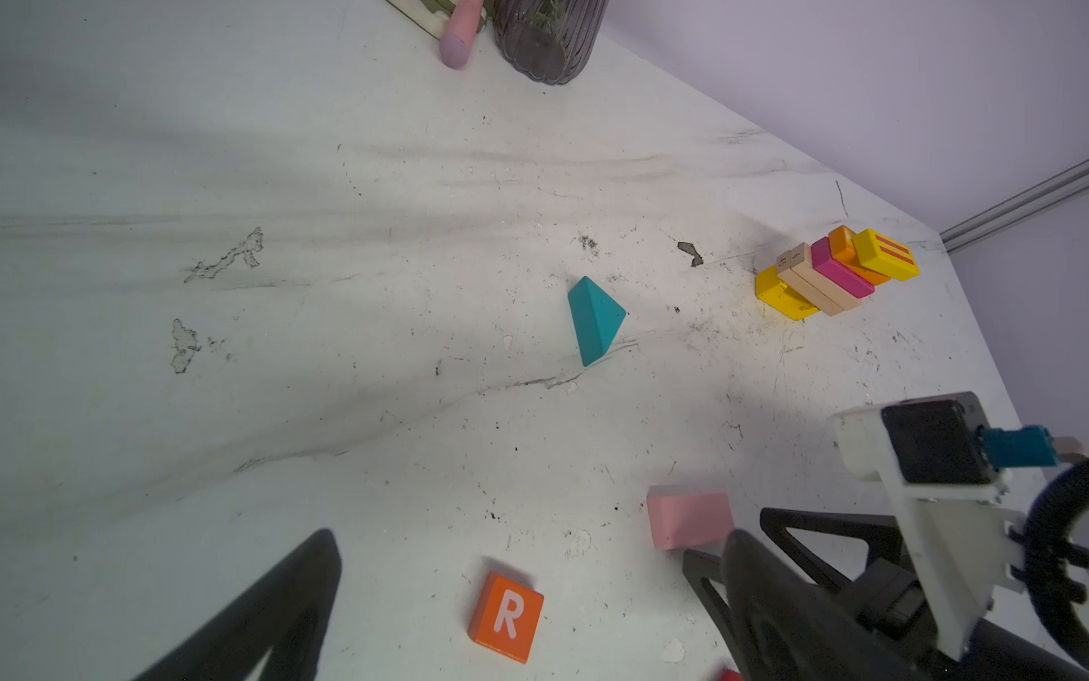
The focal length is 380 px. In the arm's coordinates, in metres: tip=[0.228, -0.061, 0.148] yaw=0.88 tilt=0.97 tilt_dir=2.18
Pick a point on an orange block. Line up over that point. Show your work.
Orange block: at (508, 606)
Going straight down, the gripper lands at: (439, 546)
Gap right in the picture ≈ 0.036 m
Gap up in the picture ≈ -0.026 m
Picture right, in the arm's axes = (cos(yaw), sin(yaw)) = (cos(0.88), sin(0.88)) = (0.637, 0.771)
Picture up, in the arm's axes = (-sin(yaw), cos(yaw)) = (-0.771, 0.637)
Move = gap right * picture right + gap up * picture up = 0.036 * (0.637, 0.771) + (-0.026) * (-0.771, 0.637) = (0.043, 0.011) m
New position = tip + move = (0.228, -0.061) + (0.043, 0.011) = (0.271, -0.050) m
Distance to move = sqrt(0.043^2 + 0.011^2) = 0.044 m
Lined up before moving (within 0.02 m)? 0.044 >= 0.02, so no
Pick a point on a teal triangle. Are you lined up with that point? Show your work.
Teal triangle: at (599, 315)
Going straight down, the gripper lands at: (439, 546)
Gap right in the picture ≈ 0.093 m
Gap up in the picture ≈ 0.135 m
Picture right, in the arm's axes = (cos(yaw), sin(yaw)) = (cos(0.88), sin(0.88)) = (0.637, 0.771)
Picture up, in the arm's axes = (-sin(yaw), cos(yaw)) = (-0.771, 0.637)
Move = gap right * picture right + gap up * picture up = 0.093 * (0.637, 0.771) + 0.135 * (-0.771, 0.637) = (-0.045, 0.158) m
New position = tip + move = (0.228, -0.061) + (-0.045, 0.158) = (0.183, 0.097) m
Distance to move = sqrt((-0.045)^2 + 0.158^2) = 0.164 m
Lined up (within 0.02 m)? 0.164 >= 0.02, so no
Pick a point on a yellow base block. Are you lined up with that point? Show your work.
Yellow base block: at (777, 294)
Going straight down, the gripper lands at: (439, 546)
Gap right in the picture ≈ 0.315 m
Gap up in the picture ≈ 0.209 m
Picture right, in the arm's axes = (cos(yaw), sin(yaw)) = (cos(0.88), sin(0.88)) = (0.637, 0.771)
Picture up, in the arm's axes = (-sin(yaw), cos(yaw)) = (-0.771, 0.637)
Move = gap right * picture right + gap up * picture up = 0.315 * (0.637, 0.771) + 0.209 * (-0.771, 0.637) = (0.040, 0.376) m
New position = tip + move = (0.228, -0.061) + (0.040, 0.376) = (0.268, 0.315) m
Distance to move = sqrt(0.040^2 + 0.376^2) = 0.378 m
Lined up (within 0.02 m)? 0.378 >= 0.02, so no
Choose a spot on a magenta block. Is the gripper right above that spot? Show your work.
Magenta block: at (834, 270)
Going straight down, the gripper lands at: (439, 546)
Gap right in the picture ≈ 0.323 m
Gap up in the picture ≈ 0.204 m
Picture right, in the arm's axes = (cos(yaw), sin(yaw)) = (cos(0.88), sin(0.88)) = (0.637, 0.771)
Picture up, in the arm's axes = (-sin(yaw), cos(yaw)) = (-0.771, 0.637)
Move = gap right * picture right + gap up * picture up = 0.323 * (0.637, 0.771) + 0.204 * (-0.771, 0.637) = (0.048, 0.379) m
New position = tip + move = (0.228, -0.061) + (0.048, 0.379) = (0.276, 0.318) m
Distance to move = sqrt(0.048^2 + 0.379^2) = 0.382 m
Lined up (within 0.02 m)? 0.382 >= 0.02, so no
